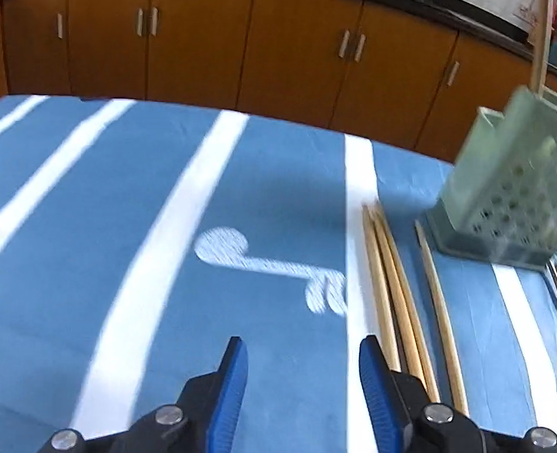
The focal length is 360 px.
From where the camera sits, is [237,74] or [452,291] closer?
[452,291]

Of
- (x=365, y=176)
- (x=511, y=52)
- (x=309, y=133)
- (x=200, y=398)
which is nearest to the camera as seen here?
(x=200, y=398)

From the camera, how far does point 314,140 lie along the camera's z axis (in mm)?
354

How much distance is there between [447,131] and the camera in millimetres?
1374

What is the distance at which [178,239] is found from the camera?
0.228m

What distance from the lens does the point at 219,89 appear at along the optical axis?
1328 mm

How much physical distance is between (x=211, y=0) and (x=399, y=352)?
4.252ft

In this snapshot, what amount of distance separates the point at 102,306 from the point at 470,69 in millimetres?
1465

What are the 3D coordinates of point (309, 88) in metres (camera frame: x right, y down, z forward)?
(0.113, -0.531, 1.311)

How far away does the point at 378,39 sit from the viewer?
45.40 inches

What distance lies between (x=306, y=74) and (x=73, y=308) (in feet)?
4.188

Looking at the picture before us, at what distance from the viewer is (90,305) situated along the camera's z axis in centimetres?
18.0

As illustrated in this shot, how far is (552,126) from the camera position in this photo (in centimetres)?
17.2

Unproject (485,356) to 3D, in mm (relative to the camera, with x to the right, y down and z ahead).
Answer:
(134, 82, 193)

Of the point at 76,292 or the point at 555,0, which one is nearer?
the point at 76,292

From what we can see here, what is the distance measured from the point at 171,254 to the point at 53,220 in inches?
3.82

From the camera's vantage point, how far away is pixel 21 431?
11.9cm

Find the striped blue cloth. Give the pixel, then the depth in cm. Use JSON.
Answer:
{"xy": [83, 323], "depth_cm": 17.1}
